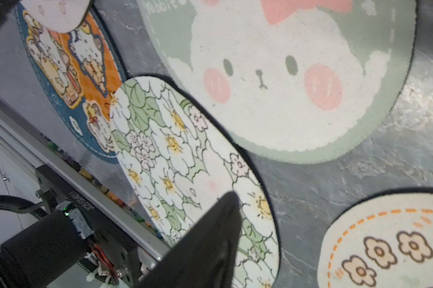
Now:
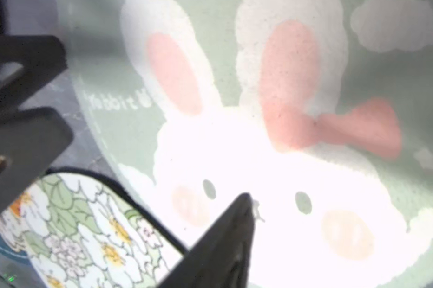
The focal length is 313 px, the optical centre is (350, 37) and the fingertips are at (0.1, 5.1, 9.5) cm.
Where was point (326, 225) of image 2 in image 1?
[307, 81]
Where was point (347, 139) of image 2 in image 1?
[316, 3]
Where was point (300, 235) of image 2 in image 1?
[291, 95]
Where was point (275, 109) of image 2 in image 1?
out of view
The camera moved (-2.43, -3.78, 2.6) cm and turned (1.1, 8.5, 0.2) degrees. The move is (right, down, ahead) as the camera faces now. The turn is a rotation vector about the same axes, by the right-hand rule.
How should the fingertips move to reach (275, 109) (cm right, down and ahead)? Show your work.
Same point in image 1: out of view, so can't triangulate
Estimated depth ~ 10.8 cm
Right of the camera ~ -2.6 cm
Down from the camera ~ 2.3 cm
Offset = (right, down, depth) - fingertips = (-2.6, 2.3, 10.8) - (0.1, 5.1, 9.5) = (-2.7, -2.8, 1.3) cm
Between the fingers? no
